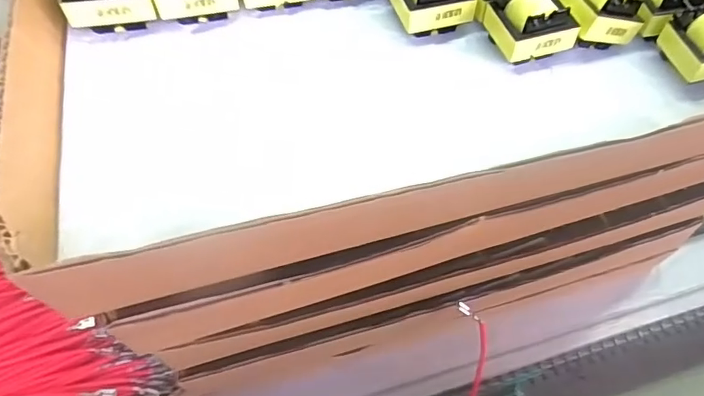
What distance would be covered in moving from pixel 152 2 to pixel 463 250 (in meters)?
0.18

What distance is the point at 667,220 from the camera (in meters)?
0.28

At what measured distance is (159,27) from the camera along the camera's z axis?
0.25m

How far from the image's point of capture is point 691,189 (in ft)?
0.83

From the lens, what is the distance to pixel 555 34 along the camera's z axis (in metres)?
0.22

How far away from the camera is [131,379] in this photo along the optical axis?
28.3cm

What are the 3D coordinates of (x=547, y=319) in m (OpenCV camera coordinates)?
(0.127, 0.079, 0.314)

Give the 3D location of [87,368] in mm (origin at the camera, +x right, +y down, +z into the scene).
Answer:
(-140, 91, 288)

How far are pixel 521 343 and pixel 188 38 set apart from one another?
257mm

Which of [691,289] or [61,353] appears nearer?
[61,353]

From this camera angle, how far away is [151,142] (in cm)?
22.2

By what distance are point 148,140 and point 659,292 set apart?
0.33 meters

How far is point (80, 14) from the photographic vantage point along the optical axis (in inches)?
9.15

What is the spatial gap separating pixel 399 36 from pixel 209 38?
0.295 ft

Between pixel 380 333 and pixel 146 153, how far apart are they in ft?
0.54

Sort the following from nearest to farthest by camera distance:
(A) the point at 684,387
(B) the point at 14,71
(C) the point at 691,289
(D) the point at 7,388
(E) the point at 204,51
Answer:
1. (B) the point at 14,71
2. (E) the point at 204,51
3. (D) the point at 7,388
4. (C) the point at 691,289
5. (A) the point at 684,387

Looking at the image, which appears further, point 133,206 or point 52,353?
point 52,353

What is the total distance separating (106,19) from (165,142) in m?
0.06

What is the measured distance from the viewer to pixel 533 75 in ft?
0.76

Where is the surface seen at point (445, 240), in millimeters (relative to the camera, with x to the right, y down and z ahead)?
(45, 20, 234)

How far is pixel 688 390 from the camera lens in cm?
39.5

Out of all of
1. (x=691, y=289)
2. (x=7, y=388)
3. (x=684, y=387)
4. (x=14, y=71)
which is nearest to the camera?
(x=14, y=71)

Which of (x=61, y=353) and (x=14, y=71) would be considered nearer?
(x=14, y=71)
